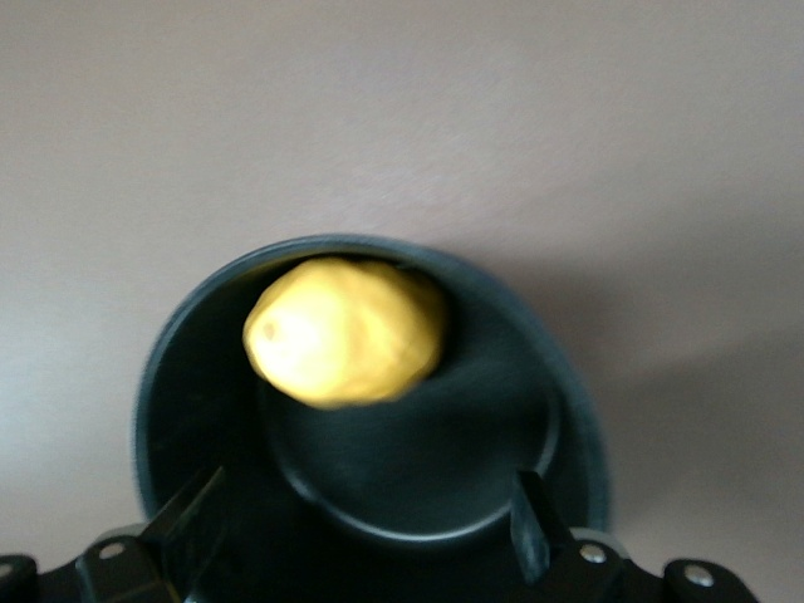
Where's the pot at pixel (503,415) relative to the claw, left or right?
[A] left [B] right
B
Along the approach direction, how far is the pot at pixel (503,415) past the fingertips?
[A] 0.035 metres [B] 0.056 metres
B
